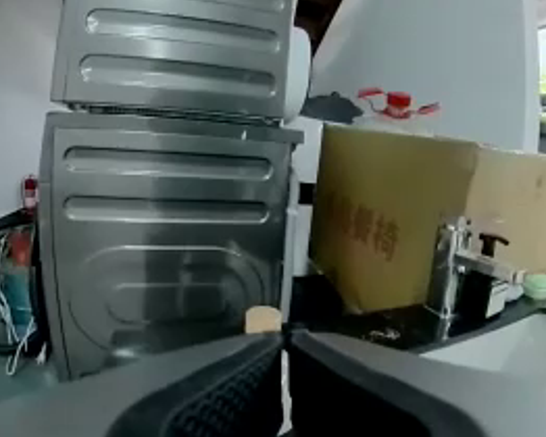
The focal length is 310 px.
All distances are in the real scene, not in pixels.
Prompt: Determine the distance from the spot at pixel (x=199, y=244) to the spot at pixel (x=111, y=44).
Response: 42.7 cm

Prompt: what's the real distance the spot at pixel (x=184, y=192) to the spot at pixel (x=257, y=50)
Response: 32.4 cm

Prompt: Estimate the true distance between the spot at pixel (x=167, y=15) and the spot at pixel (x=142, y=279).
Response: 52.8 cm

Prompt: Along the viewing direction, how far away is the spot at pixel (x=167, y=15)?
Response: 51.4 cm

